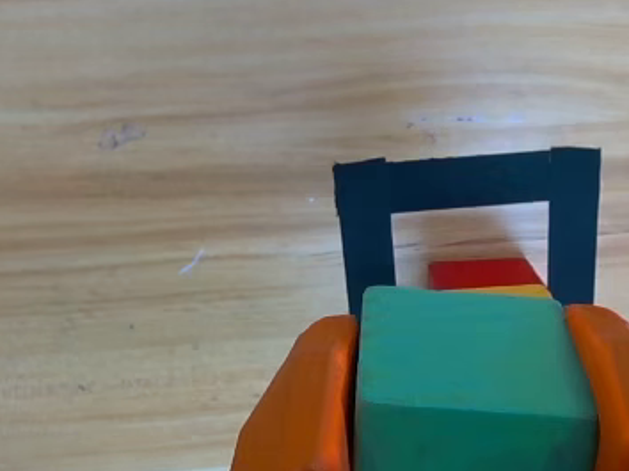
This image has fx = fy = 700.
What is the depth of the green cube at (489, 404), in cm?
11.1
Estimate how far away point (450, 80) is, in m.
0.26
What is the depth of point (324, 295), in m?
0.28
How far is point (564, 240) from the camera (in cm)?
28.2
